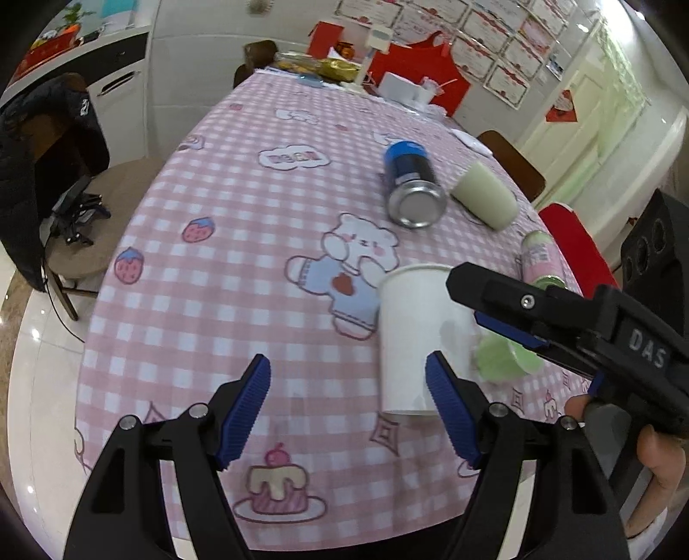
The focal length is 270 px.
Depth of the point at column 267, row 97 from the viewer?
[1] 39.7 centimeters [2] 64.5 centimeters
1

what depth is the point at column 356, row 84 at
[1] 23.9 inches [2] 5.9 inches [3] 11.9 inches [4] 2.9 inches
1

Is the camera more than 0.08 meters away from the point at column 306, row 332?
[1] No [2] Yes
2

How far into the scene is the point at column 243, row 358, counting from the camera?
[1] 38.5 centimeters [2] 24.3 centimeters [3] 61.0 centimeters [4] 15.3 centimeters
4

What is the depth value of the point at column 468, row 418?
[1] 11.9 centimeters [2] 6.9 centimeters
2

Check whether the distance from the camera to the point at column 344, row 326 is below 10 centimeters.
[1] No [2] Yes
1

